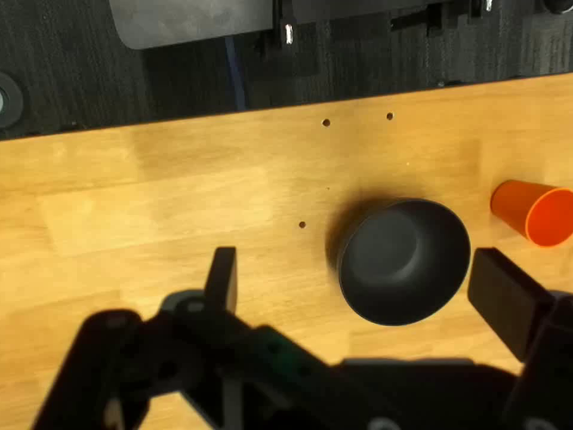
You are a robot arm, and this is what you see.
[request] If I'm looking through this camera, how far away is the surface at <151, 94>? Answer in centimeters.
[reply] 120.6
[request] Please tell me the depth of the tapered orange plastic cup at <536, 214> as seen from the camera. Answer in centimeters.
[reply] 60.7
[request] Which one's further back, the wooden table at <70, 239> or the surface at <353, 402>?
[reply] wooden table at <70, 239>
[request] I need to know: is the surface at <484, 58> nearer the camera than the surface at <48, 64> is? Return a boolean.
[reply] false
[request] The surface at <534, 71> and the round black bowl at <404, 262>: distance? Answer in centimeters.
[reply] 115.8
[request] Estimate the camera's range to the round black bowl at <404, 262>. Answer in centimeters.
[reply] 61.0
